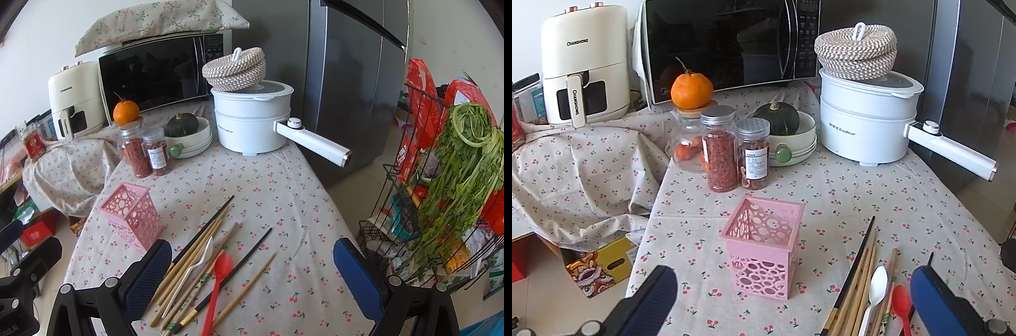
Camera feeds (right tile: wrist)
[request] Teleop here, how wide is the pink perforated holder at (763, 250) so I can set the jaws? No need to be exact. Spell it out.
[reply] three inches
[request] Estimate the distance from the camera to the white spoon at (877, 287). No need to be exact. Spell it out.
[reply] thirteen inches
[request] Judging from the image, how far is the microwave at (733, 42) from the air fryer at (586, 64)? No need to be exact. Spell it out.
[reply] fourteen inches
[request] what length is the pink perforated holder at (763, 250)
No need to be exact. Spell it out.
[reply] five inches
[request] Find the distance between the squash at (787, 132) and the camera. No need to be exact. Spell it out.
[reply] twenty-one inches
